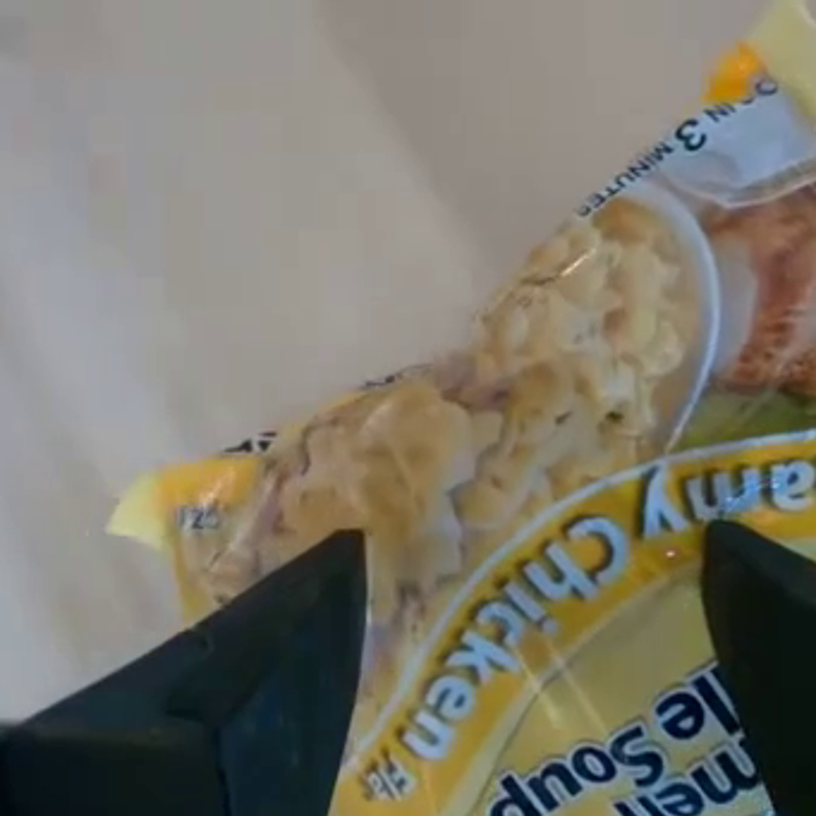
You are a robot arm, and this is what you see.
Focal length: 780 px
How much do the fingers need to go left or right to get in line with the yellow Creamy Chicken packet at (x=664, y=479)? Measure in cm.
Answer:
1.5 cm right.
